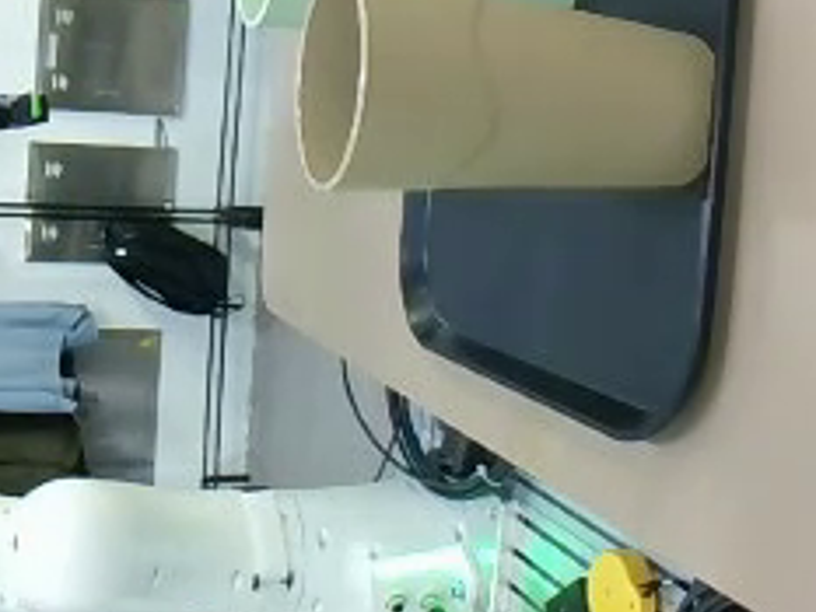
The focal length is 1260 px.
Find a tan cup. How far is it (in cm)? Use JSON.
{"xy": [436, 82], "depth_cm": 44.0}
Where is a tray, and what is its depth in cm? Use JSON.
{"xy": [569, 299], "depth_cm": 61.9}
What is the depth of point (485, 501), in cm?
101.7
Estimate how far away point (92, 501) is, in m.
0.948
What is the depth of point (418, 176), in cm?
46.4
